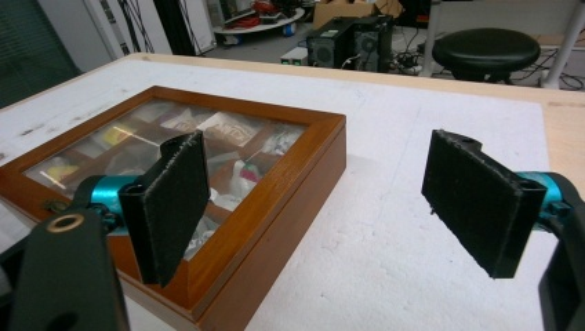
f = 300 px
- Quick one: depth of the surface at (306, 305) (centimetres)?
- Roughly 19.9 cm.
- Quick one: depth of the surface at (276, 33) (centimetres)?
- Roughly 281.5 cm.
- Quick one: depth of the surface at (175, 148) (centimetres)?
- Roughly 8.9 cm.
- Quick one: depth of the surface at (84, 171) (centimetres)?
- Roughly 26.4 cm.
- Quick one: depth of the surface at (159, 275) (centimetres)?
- Roughly 7.4 cm.
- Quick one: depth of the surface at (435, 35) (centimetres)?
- Roughly 156.6 cm.
